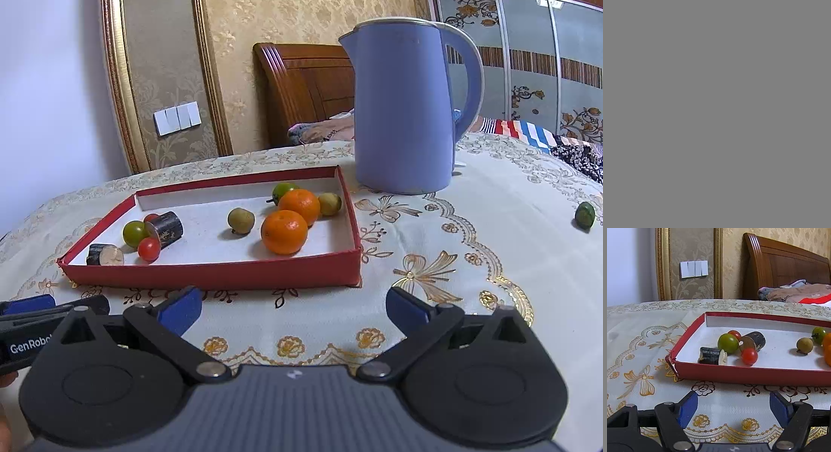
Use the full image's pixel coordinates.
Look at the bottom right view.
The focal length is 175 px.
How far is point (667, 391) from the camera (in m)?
0.218
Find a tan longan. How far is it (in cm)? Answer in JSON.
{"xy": [804, 344], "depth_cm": 29.1}
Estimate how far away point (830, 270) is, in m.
2.140
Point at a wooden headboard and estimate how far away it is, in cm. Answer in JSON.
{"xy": [784, 267], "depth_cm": 135.0}
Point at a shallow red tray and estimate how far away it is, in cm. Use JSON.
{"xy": [773, 376], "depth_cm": 21.9}
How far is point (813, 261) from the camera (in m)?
1.723
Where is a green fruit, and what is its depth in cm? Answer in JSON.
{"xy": [728, 341], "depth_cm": 28.3}
